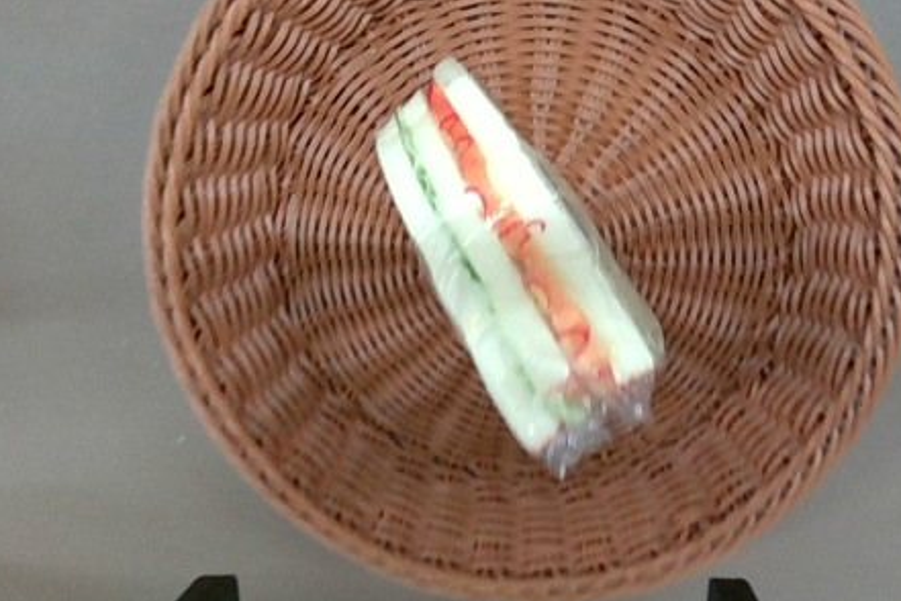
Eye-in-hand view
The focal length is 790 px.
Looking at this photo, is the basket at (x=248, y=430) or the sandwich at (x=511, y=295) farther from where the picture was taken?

Looks like the basket.

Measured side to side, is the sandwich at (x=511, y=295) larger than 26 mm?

Yes

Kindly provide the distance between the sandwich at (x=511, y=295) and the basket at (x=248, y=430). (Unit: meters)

Somewhere around 0.143 m.

